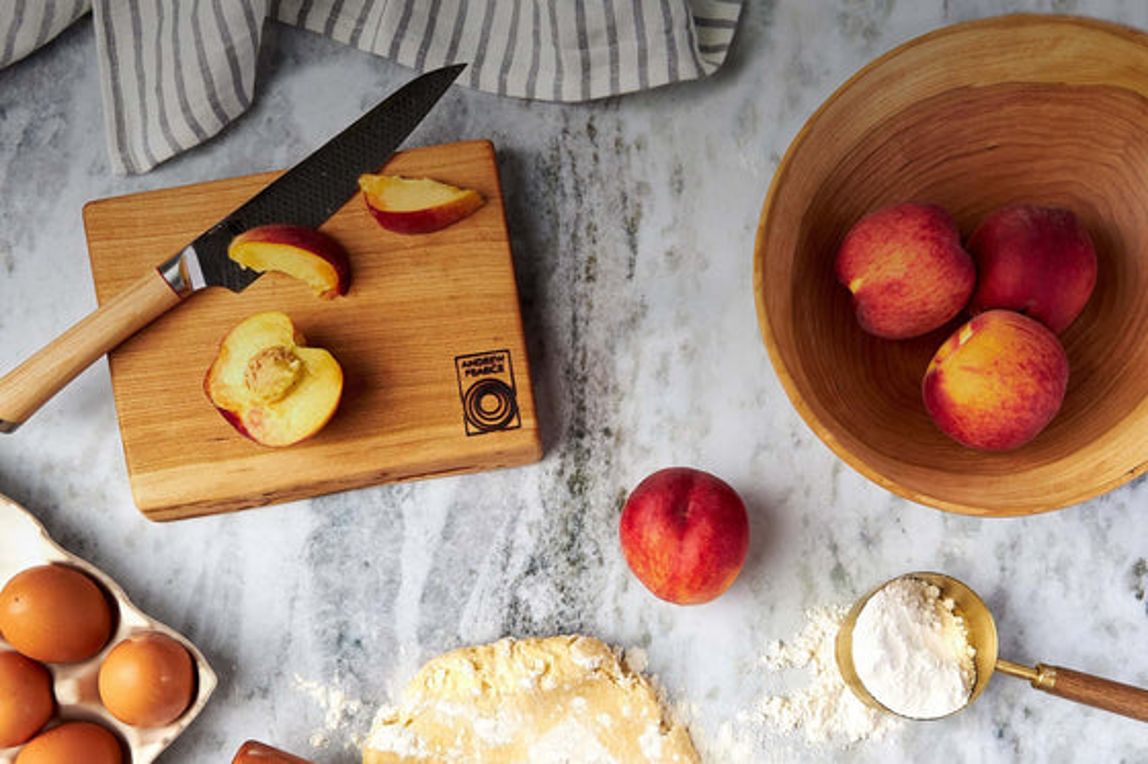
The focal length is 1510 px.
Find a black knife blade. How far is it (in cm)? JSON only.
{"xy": [314, 183], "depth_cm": 78.2}
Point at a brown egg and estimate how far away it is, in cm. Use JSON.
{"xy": [146, 681], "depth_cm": 74.6}
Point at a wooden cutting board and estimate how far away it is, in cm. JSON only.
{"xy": [376, 334], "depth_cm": 78.2}
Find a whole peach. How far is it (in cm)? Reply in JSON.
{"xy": [997, 382], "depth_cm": 69.5}
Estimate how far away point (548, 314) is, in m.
0.818
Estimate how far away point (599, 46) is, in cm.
81.2
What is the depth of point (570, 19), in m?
0.810
